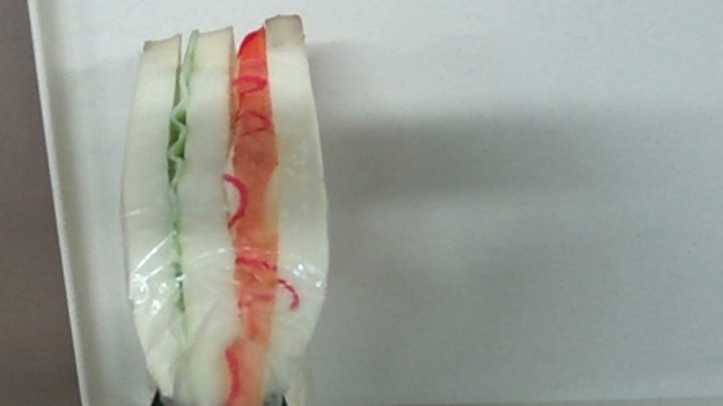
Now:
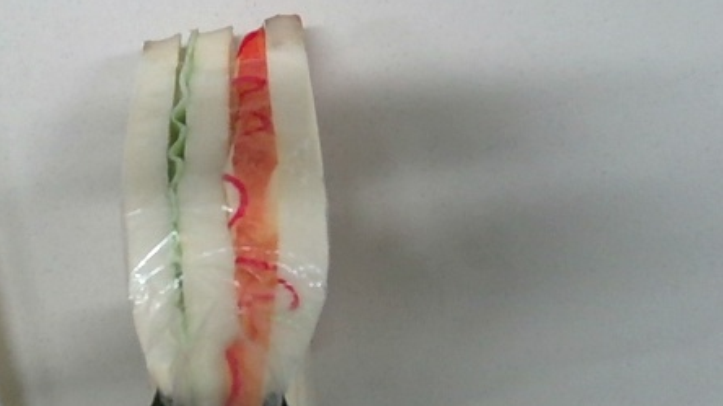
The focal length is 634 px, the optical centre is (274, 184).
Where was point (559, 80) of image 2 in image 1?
[620, 49]
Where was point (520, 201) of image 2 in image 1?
[575, 162]
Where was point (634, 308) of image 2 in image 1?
[677, 275]
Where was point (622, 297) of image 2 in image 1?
[666, 263]
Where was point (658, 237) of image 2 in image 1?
[705, 207]
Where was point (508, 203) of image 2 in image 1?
[564, 163]
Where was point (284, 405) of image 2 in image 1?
on the gripper
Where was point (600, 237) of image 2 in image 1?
[648, 202]
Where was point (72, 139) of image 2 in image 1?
hidden
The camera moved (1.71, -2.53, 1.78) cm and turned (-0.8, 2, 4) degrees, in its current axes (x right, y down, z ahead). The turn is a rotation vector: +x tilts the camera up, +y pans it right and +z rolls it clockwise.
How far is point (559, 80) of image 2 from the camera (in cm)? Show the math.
Same point in image 1: (620, 49)
Lens distortion: small
Without the rotation = (620, 49) rotated by (0.8, -2, -4) degrees = (583, 19)
Shift in y = 19 - 80 = -61 px
Pixels from centre = 19 - 184 = -165 px
Depth = (focal length * move down - pixels from centre * move ahead) / shift = (634 * (-2.53) - (-165) * 1.78) / (-61) = (-1604.02 - (-293.7)) / (-61) = -1310.32 / (-61) = 21.5 cm
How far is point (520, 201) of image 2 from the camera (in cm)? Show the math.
Same point in image 1: (575, 162)
Lens distortion: small
Without the rotation = (575, 162) rotated by (0.8, -2, -4) degrees = (546, 134)
Shift in y = 134 - 201 = -67 px
Pixels from centre = 134 - 184 = -50 px
Depth = (focal length * move down - pixels from centre * move ahead) / shift = (634 * (-2.53) - (-50) * 1.78) / (-67) = (-1604.02 - (-89)) / (-67) = -1515.02 / (-67) = 22.6 cm
